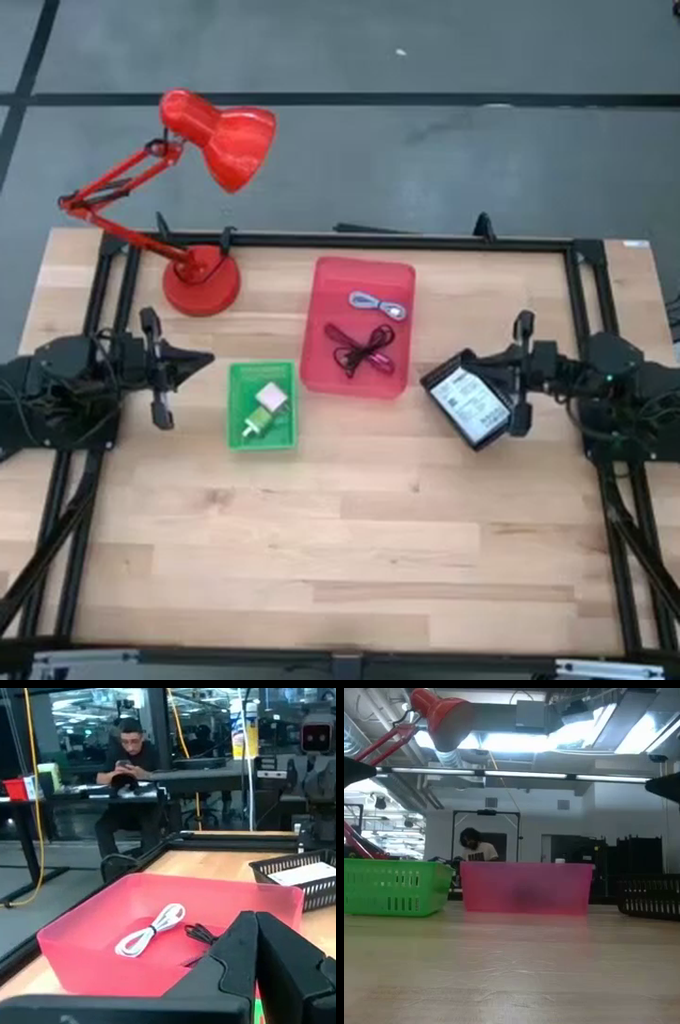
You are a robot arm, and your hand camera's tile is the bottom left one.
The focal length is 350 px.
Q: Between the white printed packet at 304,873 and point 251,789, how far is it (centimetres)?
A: 57 centimetres
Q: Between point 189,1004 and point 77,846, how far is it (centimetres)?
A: 412 centimetres
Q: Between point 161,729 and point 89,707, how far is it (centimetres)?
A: 277 centimetres
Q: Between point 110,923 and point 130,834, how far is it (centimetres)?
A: 255 centimetres
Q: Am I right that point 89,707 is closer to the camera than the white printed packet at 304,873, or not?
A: no
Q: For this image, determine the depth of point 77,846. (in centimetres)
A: 403 centimetres
